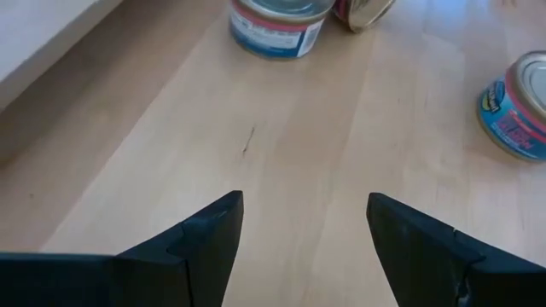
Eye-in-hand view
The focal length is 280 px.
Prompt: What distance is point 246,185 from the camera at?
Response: Maybe 17.1 cm.

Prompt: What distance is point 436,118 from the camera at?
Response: Maybe 22.2 cm.

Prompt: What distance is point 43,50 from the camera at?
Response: Maybe 14.0 cm.

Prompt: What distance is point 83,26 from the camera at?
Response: Maybe 15.6 cm.

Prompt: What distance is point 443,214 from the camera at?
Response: Maybe 18.5 cm.

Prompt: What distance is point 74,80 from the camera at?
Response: Maybe 18.1 cm.

